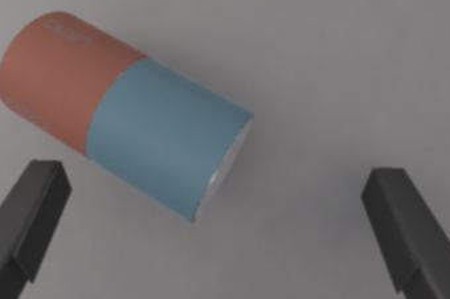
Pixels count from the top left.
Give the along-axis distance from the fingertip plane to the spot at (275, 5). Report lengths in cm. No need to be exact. 4
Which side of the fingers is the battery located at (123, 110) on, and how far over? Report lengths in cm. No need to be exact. left: 2
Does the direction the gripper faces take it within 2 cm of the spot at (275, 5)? no
